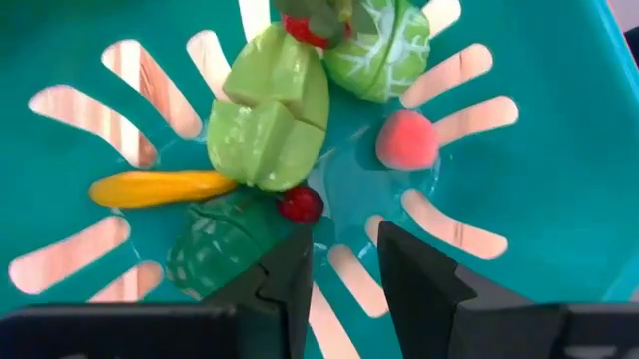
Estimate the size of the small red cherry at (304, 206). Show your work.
Actual span: about 2.1 cm
Edges: (284, 196), (320, 214)
Span in the image = sqrt((320 - 284)^2 + (214 - 196)^2) = 40 px
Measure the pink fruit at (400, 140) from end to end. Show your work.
Actual span: about 3.0 cm
Edges: (376, 140), (437, 140)
Span in the image = 437 - 376 = 61 px
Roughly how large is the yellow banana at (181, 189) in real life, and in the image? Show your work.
Actual span: about 6.4 cm
Edges: (89, 189), (232, 189)
Span in the image = 232 - 89 = 143 px
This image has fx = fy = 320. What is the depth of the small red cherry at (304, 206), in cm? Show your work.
Depth = focal length * actual span / span in the image = 320 * 2.1 / 40 = 16.8 cm
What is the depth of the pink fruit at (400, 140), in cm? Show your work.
Depth = focal length * actual span / span in the image = 320 * 3.0 / 61 = 15.7 cm
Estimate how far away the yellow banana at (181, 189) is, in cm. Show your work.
Depth = focal length * actual span / span in the image = 320 * 6.4 / 143 = 14.3 cm
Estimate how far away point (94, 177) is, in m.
0.155
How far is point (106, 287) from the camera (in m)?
0.158
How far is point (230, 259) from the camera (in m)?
0.126
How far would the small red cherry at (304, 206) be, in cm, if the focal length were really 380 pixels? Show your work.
Depth = focal length * actual span / span in the image = 380 * 2.1 / 40 = 19.9 cm
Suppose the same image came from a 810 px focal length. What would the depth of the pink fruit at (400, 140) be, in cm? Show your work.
Depth = focal length * actual span / span in the image = 810 * 3.0 / 61 = 39.8 cm
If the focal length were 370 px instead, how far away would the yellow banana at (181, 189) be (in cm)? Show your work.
Depth = focal length * actual span / span in the image = 370 * 6.4 / 143 = 16.6 cm
